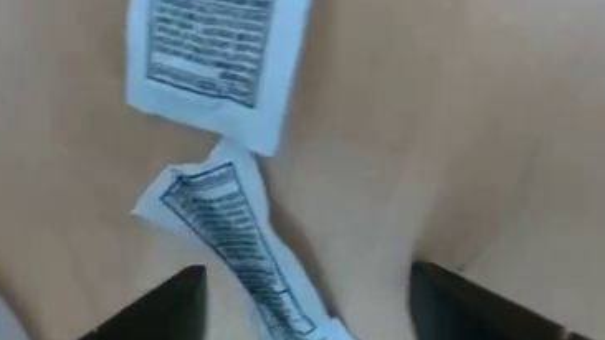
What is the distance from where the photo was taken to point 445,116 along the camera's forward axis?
95mm

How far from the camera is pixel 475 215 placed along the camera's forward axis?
0.103 meters

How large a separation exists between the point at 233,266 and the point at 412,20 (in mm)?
60

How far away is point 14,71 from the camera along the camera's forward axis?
3.91 inches

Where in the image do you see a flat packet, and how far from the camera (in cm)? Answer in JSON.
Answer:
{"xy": [219, 7], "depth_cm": 9.0}

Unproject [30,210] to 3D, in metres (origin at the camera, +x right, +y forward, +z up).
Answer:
(-0.061, 0.114, -0.009)

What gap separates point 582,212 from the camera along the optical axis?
10.0 cm

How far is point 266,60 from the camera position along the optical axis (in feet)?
0.304

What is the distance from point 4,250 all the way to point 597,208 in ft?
0.409

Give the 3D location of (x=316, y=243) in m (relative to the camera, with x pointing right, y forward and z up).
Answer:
(0.003, 0.109, -0.015)

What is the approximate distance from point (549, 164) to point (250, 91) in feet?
0.176

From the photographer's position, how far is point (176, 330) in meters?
0.076

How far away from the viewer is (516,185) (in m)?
0.099

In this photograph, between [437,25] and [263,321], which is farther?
[263,321]

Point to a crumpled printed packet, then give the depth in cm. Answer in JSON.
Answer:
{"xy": [245, 264], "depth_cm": 11.2}

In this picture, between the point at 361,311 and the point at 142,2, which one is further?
the point at 361,311

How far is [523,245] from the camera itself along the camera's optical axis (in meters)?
0.104

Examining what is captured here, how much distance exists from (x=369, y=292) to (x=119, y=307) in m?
0.059
